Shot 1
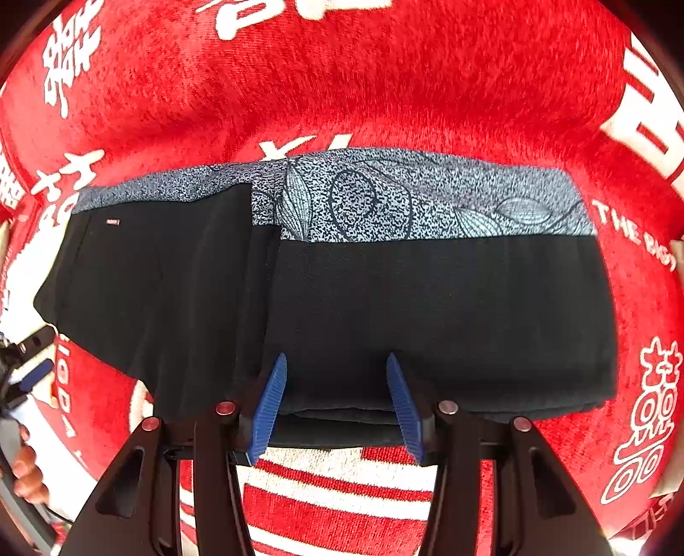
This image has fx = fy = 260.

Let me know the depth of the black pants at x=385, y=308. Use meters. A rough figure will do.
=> Approximately 0.13 m
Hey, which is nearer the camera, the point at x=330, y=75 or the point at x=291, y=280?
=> The point at x=291, y=280
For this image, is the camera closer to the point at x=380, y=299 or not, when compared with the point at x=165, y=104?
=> Yep
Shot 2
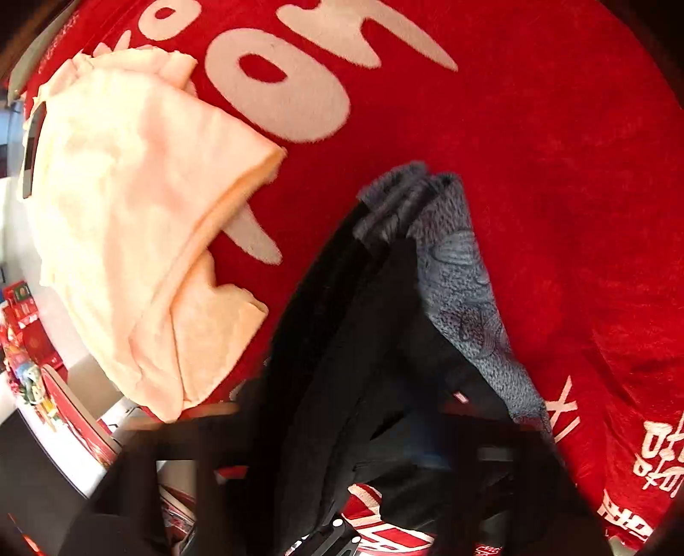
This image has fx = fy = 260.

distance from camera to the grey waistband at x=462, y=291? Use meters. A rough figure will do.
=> Approximately 0.15 m
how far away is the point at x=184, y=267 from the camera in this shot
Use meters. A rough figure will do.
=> Approximately 0.16 m
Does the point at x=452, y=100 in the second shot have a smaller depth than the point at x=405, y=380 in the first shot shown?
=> Nope
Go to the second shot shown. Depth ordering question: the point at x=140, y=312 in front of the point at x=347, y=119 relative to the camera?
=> Nope
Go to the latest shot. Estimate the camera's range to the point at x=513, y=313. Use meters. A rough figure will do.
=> Approximately 0.17 m
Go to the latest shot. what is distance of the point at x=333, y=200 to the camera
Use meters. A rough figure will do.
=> Approximately 0.16 m
